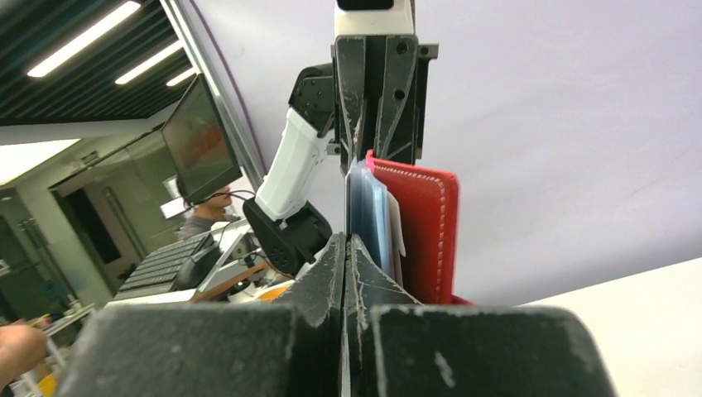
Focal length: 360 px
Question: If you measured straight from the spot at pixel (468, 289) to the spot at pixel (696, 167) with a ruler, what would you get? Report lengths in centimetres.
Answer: 47.2cm

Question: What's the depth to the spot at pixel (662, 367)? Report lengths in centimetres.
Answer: 48.5cm

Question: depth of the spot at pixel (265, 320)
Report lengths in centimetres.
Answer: 3.4cm

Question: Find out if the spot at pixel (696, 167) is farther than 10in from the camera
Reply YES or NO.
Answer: YES

